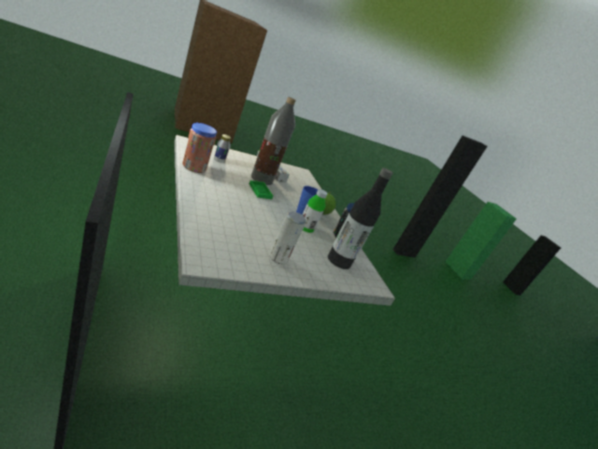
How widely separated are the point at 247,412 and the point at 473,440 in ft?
3.419

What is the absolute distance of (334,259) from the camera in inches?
41.86

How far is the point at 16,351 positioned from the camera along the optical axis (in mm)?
1234

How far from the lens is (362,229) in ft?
3.302

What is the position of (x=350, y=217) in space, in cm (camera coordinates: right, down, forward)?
(14.1, -1.9, 101.6)

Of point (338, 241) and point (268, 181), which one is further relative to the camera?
point (268, 181)

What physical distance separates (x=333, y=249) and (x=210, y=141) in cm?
51.8

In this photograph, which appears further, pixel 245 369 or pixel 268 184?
pixel 245 369

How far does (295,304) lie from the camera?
6.505 ft

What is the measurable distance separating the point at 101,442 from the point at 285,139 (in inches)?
43.11

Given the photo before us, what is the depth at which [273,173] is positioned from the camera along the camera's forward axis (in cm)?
135.1

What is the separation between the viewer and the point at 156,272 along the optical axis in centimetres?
178.8

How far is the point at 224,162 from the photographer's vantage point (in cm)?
138.9

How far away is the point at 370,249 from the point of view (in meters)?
2.883

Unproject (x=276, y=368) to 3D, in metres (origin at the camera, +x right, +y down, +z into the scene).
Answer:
(-0.097, 0.606, 1.581)

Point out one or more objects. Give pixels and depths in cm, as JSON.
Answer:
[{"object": "bottle", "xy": [314, 210], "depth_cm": 113.9}]

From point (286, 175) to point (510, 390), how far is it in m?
1.754
